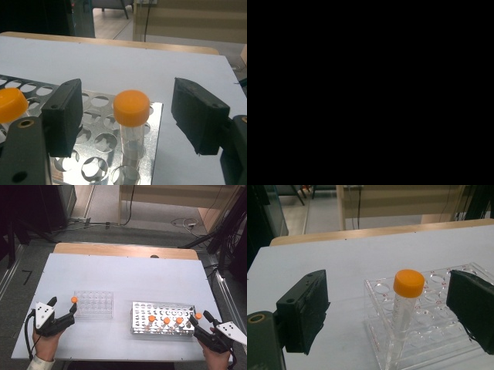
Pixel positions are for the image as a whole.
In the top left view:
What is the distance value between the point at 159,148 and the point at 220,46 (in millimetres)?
2362

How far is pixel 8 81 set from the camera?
20.4 centimetres

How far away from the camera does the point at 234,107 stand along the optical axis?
279mm

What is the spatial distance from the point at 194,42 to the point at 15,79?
2270 millimetres

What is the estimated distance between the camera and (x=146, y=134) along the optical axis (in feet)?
0.469

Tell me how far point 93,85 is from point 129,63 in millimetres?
116

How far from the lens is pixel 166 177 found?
0.611 feet

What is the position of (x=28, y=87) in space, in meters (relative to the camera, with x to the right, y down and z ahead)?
(-0.117, -0.006, 0.200)

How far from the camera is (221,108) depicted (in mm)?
74

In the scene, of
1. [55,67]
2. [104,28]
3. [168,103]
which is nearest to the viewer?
[168,103]

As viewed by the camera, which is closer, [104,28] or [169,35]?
[169,35]

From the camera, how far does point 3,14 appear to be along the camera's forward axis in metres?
1.263

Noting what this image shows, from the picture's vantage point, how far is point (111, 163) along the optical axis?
0.121 metres

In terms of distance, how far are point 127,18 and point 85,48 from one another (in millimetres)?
3319

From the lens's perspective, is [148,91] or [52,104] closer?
[52,104]

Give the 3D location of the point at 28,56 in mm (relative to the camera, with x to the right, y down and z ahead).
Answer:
(-251, -95, 431)

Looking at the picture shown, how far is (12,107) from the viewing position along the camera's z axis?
0.294 ft
